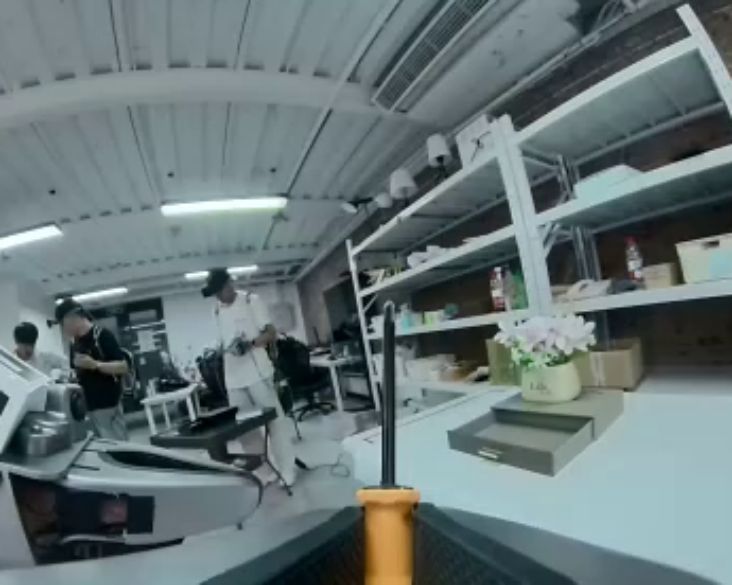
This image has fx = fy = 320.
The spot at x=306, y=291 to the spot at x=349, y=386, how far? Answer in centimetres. Close to 213.3 centimetres.
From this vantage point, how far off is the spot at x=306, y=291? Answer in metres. It's about 6.149 metres away.
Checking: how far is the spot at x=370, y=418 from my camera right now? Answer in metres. Looks like 2.983 metres.
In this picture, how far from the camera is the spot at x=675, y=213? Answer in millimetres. 1235 millimetres, roughly.
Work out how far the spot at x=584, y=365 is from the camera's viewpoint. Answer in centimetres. 117.1 centimetres or so.
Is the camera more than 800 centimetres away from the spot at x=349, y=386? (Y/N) N
